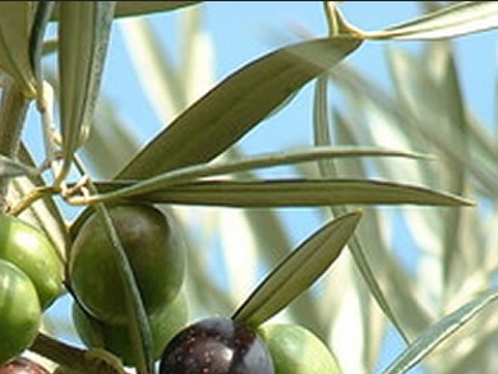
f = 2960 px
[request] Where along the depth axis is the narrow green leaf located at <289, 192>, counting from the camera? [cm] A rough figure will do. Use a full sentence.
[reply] Along the camera's viewing axis, the narrow green leaf located at <289, 192> is 45 centimeters out.
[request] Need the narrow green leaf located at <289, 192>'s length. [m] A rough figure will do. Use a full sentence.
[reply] The longest side of the narrow green leaf located at <289, 192> is approximately 0.06 meters.
